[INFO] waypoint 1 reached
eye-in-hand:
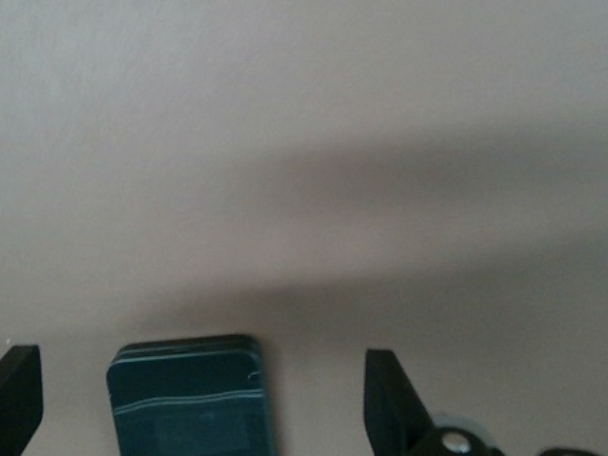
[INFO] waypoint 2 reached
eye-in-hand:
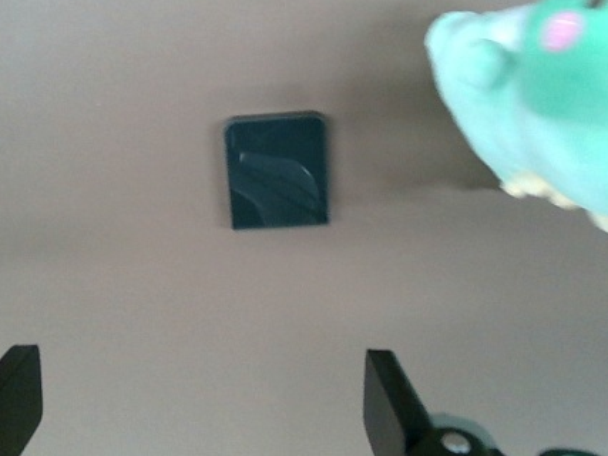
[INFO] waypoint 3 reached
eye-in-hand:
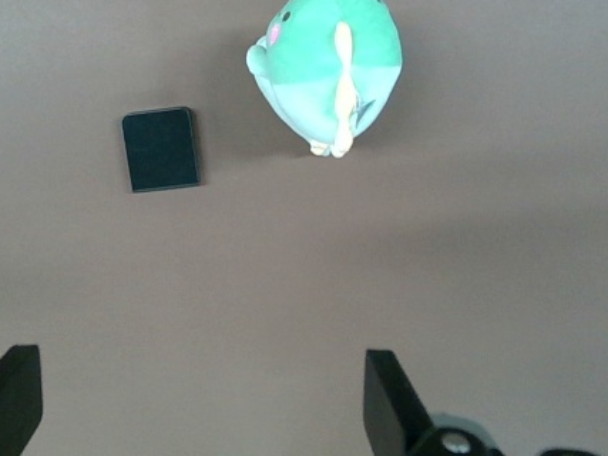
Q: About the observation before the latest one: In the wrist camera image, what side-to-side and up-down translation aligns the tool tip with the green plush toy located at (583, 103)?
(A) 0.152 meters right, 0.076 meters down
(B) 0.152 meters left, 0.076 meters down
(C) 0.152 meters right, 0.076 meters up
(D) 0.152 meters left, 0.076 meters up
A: C
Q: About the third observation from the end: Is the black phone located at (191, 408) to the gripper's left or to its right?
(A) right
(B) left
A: B
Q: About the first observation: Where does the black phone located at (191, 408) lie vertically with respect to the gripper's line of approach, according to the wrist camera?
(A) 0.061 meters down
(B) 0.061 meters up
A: A
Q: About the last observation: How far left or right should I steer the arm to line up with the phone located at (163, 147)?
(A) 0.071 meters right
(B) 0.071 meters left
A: B
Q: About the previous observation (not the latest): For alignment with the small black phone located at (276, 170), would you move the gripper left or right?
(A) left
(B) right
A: B
